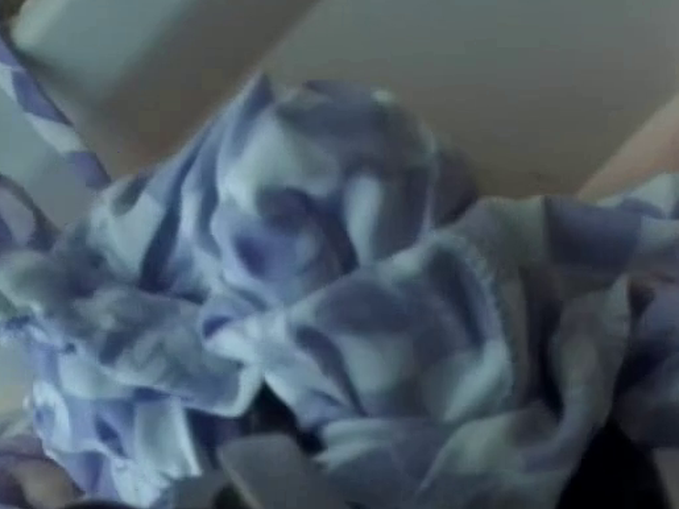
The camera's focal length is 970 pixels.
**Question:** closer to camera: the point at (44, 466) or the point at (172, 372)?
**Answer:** The point at (172, 372)

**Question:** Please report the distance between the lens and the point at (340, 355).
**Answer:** 12.8 cm

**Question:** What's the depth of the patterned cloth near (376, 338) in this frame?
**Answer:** 12.8 cm

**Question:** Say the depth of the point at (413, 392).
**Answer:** 12.8 cm

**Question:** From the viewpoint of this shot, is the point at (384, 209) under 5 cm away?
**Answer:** No

